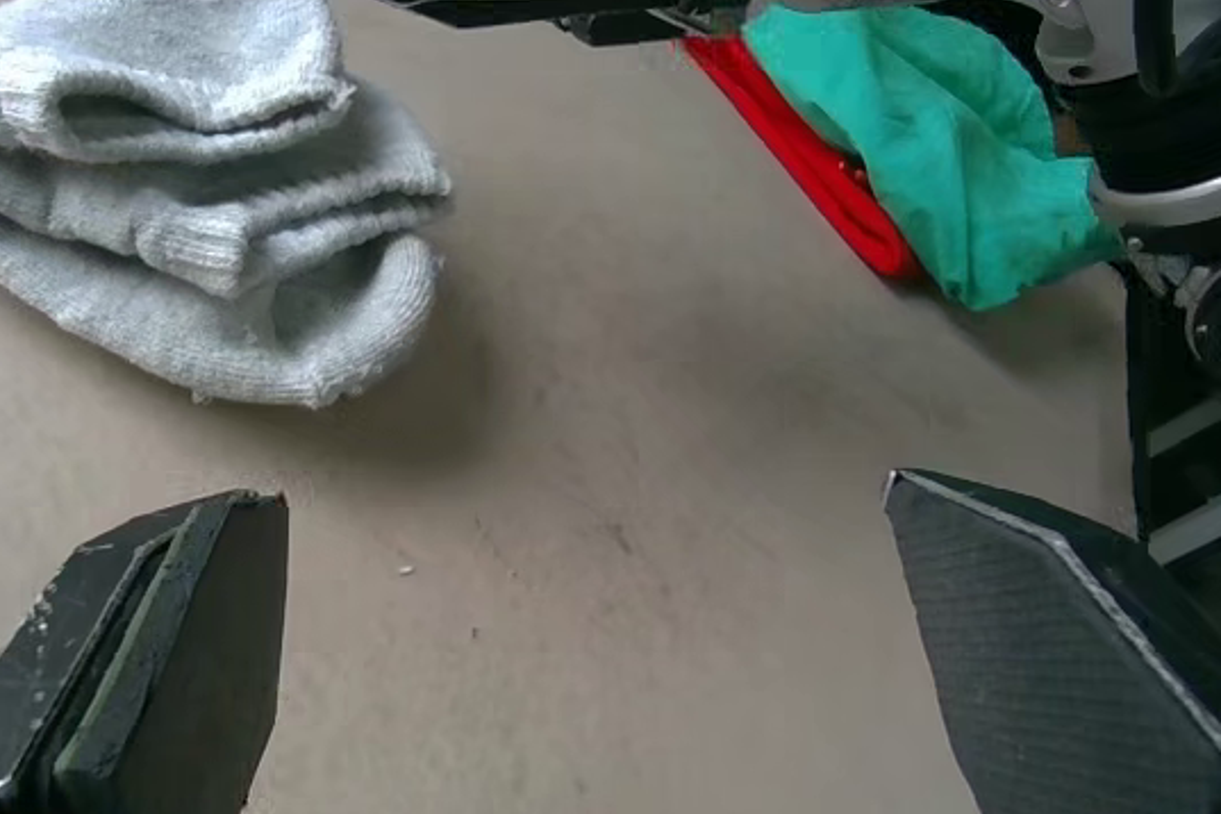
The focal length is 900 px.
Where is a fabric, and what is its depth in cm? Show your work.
Pixel: (142, 142)
Endpoints: (28, 301), (342, 71)
Apparent size = sqrt((342 - 28)**2 + (301 - 71)**2) = 389 px
Physical size ~ 7.8 cm
Depth = focal length * physical size / apparent size = 900 * 7.8 / 389 = 18.0 cm
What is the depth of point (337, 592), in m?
0.179
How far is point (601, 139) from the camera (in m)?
0.332
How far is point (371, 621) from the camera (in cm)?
17.8
